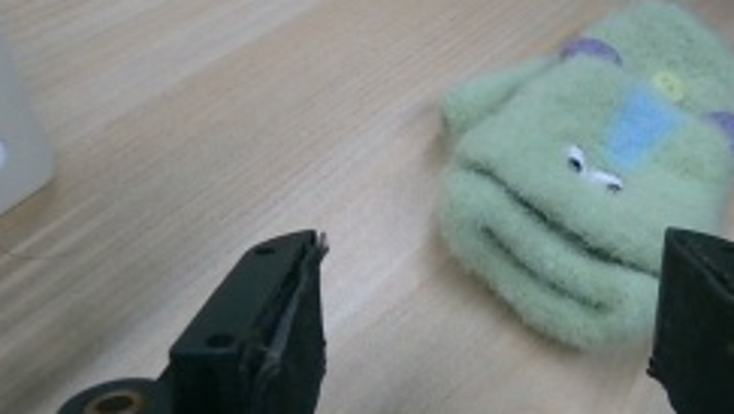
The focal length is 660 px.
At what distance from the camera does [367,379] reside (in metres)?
0.144

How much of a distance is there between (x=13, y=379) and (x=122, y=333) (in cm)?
2.1

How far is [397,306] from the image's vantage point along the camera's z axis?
0.155m

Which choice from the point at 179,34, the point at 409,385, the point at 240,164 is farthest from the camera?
the point at 179,34

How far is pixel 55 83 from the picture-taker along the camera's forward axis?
180mm

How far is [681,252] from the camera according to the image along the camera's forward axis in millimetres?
87

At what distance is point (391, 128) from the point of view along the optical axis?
0.185m

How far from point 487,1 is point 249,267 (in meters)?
0.164

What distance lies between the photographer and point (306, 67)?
0.636 feet

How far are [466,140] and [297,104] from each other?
0.170ft

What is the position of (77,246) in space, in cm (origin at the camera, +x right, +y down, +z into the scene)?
(-6.5, 0.9, 15.5)

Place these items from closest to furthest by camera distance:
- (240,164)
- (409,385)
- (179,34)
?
(409,385)
(240,164)
(179,34)

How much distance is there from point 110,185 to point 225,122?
0.033m

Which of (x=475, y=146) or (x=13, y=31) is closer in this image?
(x=475, y=146)

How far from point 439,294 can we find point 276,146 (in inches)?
2.31

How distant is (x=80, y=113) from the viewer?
0.576ft

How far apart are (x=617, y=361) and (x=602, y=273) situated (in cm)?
2.4

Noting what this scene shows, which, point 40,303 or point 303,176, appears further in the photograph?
point 303,176

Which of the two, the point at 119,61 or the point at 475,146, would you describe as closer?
the point at 475,146

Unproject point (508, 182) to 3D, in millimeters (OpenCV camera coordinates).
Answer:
(34, -6, 153)

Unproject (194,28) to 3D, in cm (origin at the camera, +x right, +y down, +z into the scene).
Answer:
(-4.9, -5.1, 19.7)

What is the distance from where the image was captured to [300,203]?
0.168m

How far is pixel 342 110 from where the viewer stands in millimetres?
187
